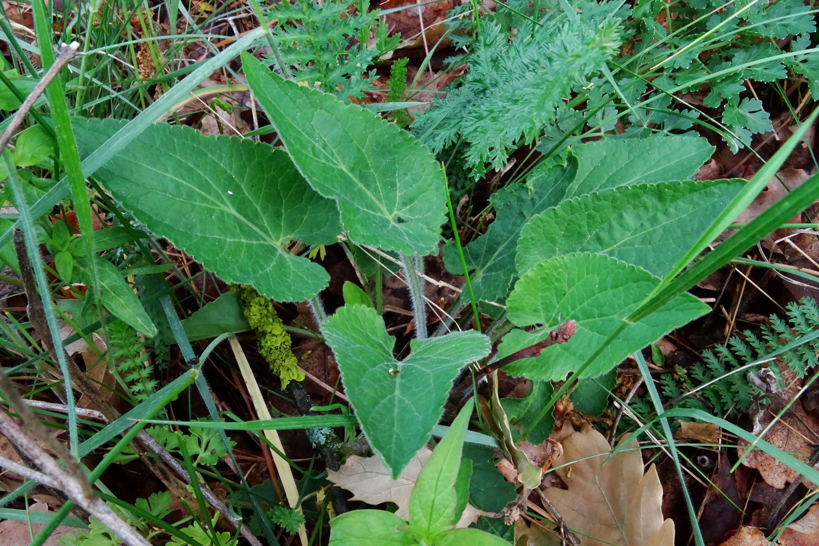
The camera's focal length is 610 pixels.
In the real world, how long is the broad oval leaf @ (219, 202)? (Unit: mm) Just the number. 74
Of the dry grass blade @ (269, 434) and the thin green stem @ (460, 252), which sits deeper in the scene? dry grass blade
